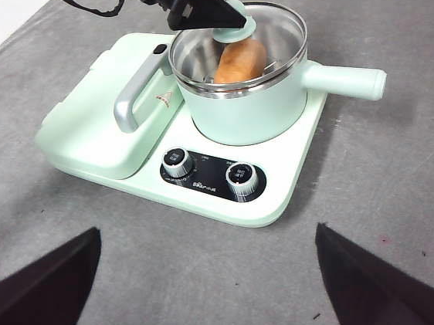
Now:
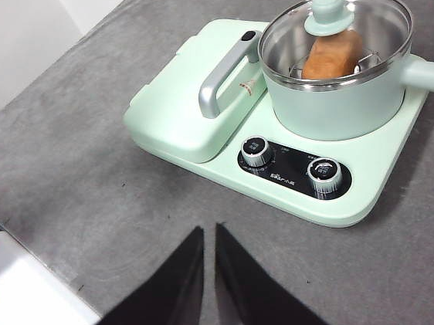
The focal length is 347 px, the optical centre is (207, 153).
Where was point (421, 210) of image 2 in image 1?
[330, 201]
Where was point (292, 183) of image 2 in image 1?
[213, 189]
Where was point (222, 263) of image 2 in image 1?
on the gripper
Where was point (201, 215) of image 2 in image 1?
[128, 233]
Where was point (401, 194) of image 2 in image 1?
[312, 189]
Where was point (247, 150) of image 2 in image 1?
[168, 162]
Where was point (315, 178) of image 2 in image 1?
[234, 183]
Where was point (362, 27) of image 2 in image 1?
[264, 36]
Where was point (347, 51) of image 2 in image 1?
[252, 59]
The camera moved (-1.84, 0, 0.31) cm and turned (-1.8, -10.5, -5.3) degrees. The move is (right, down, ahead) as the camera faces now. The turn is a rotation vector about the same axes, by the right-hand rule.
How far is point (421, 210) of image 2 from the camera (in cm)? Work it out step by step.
Match in image 1: (330, 201)
Lens distortion: small
Without the rotation = (330, 201) rotated by (1.8, 10.5, 5.3) degrees = (402, 209)
Shift in x = 402 − 421 = -19 px
Pixels from centre = 402 − 207 = 195 px
Depth = (focal length × move right − pixels from centre × move ahead) / shift = (347 × (-1.84) − 195 × 0.31) / (-19) = (-638.48 − 60.45) / (-19) = -698.93 / (-19) = 36.8 cm
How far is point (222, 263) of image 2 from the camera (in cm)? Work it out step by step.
Match in image 1: it moves with the camera, so can't triangulate
Depth by eye ≈ 9.5 cm
